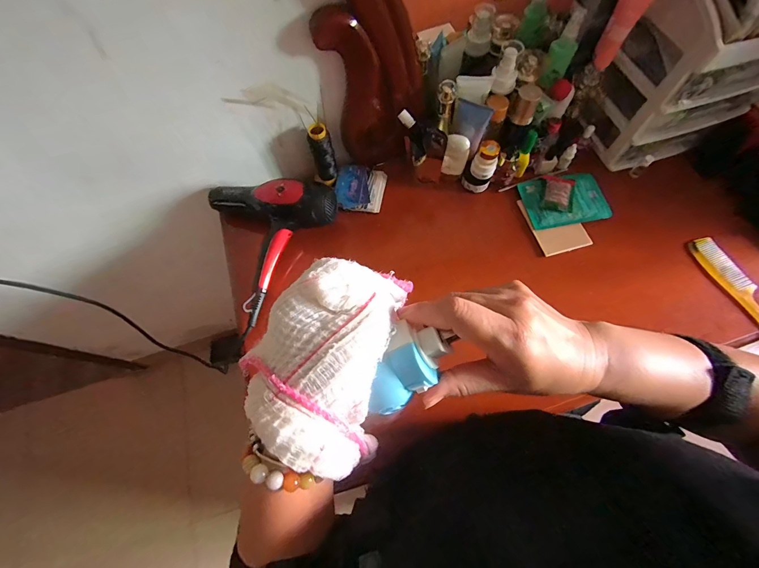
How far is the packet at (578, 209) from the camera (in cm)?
60.5
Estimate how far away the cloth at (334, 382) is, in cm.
21.9
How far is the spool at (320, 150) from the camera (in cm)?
60.1
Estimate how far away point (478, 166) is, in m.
0.572
